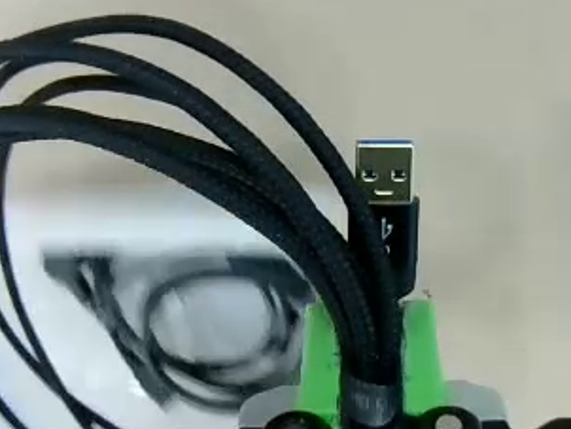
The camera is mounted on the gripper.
Input: I'm trying to figure out if the surface at (316, 395) or the surface at (388, 110) is closer to the camera. Which?
Output: the surface at (316, 395)
Input: Depth estimate for the surface at (545, 27), please.
Output: 37.3cm
Input: What's the spatial distance between the surface at (536, 407) and the surface at (545, 27)?
Output: 29.0cm
Input: How far does the camera sit from the surface at (481, 186)?
Output: 42.6cm
Input: camera to the surface at (536, 407) distance pls
Output: 49.2cm
